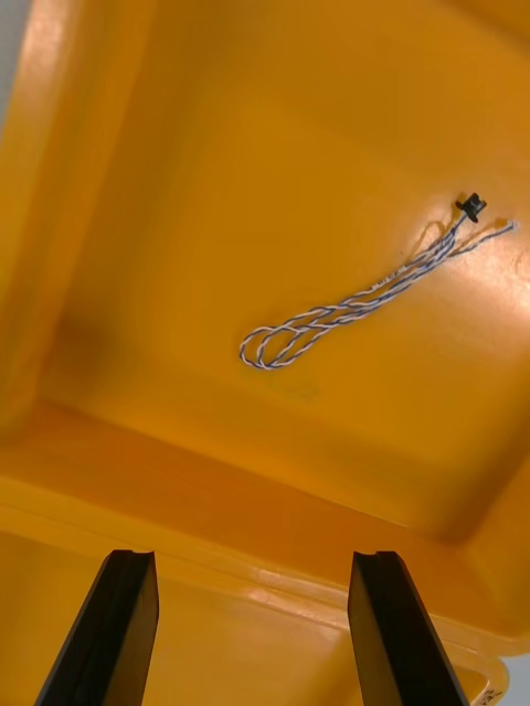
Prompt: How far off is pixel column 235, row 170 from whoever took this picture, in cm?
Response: In camera coordinates, pixel column 235, row 170 has a depth of 21.7 centimetres.

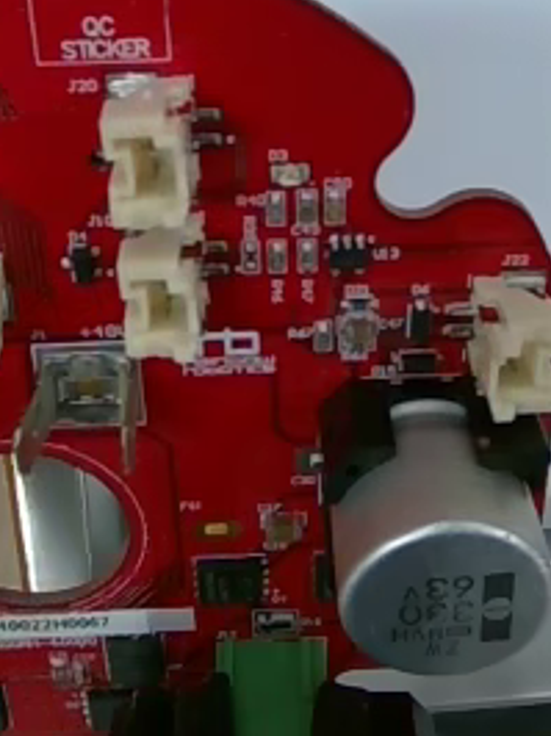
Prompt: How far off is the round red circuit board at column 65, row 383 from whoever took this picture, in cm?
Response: In camera coordinates, the round red circuit board at column 65, row 383 has a depth of 10.6 centimetres.

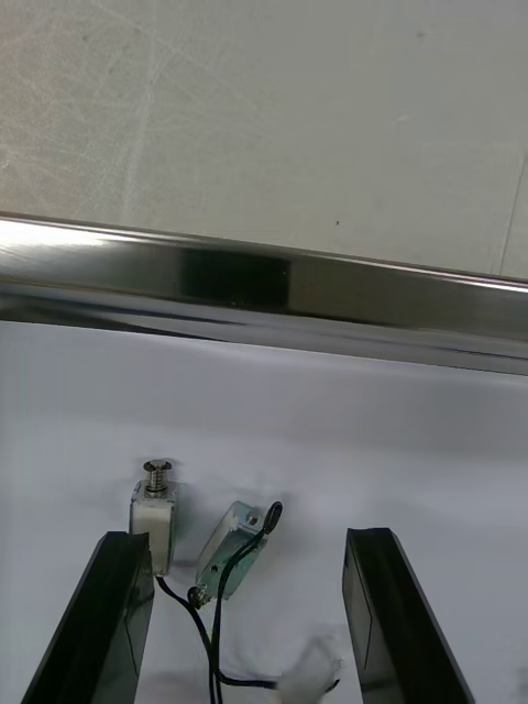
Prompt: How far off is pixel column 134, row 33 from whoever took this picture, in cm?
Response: In camera coordinates, pixel column 134, row 33 has a depth of 9.8 centimetres.

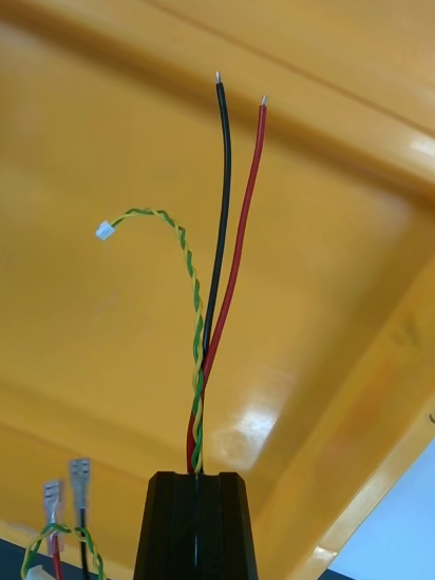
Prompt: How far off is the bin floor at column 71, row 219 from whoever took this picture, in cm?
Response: In camera coordinates, the bin floor at column 71, row 219 has a depth of 24.4 centimetres.

